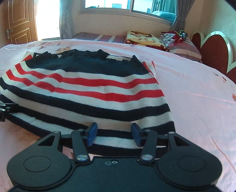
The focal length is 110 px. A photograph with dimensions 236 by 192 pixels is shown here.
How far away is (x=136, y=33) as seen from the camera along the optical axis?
54.22 inches

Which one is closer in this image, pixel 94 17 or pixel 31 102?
pixel 31 102

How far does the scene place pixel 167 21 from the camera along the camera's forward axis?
4.432 ft

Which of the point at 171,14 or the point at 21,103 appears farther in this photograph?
the point at 171,14

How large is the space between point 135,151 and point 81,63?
237 millimetres

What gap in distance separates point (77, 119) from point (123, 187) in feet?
0.449

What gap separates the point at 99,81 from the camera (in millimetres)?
214

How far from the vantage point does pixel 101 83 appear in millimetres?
211

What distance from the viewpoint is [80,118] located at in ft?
0.527

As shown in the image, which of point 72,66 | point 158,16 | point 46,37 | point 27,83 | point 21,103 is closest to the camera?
point 21,103

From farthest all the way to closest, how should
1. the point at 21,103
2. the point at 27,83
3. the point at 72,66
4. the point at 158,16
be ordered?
the point at 158,16, the point at 72,66, the point at 27,83, the point at 21,103

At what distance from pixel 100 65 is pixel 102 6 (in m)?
1.985

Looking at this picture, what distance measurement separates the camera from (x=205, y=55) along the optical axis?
1054mm

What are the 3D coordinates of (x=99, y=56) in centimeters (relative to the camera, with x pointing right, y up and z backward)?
(-5.2, 13.8, -32.2)

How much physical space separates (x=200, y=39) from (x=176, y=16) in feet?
1.761

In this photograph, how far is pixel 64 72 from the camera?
0.729ft

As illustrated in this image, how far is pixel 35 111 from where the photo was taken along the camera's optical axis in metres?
0.153

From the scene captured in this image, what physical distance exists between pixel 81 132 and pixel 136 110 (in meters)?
0.102

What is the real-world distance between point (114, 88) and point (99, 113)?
61mm

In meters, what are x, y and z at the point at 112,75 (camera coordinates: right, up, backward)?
(-0.009, 0.053, -0.232)

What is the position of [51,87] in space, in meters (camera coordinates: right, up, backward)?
(-0.126, 0.025, -0.186)

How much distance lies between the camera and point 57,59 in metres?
0.291

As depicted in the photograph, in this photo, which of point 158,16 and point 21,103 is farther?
point 158,16
